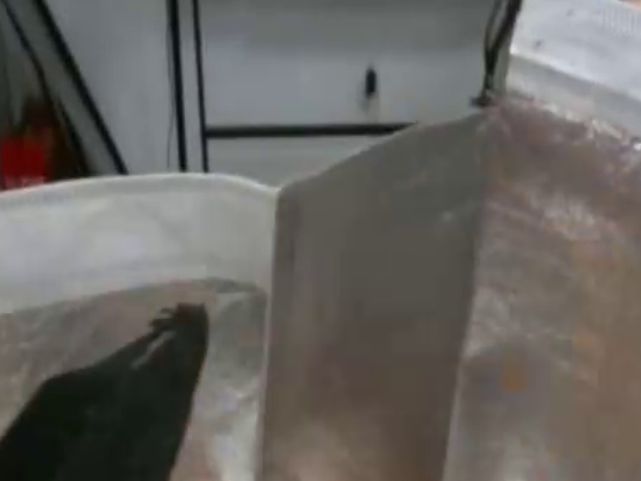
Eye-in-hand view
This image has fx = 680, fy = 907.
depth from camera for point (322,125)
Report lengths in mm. roughly 2926 millimeters
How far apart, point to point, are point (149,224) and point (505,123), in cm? roughly 13.7 centimeters
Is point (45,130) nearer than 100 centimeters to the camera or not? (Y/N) N
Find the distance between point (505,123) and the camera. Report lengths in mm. roughly 269 millimeters
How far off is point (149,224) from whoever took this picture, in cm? roughly 23.9 centimeters
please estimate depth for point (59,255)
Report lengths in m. roughly 0.226 meters
